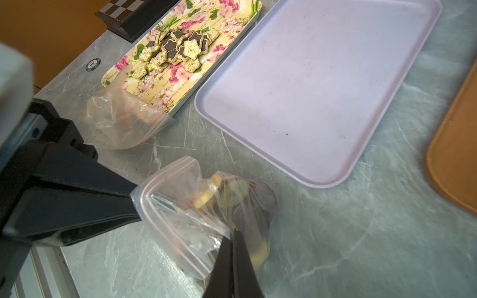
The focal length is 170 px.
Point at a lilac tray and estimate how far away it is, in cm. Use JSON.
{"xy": [298, 94], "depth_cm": 22.7}
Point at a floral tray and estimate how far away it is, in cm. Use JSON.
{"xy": [166, 88], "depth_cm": 30.1}
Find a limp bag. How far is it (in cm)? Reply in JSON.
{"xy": [125, 120], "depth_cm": 22.3}
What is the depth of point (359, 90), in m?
0.21
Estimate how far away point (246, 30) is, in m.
0.31
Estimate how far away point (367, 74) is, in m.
0.21
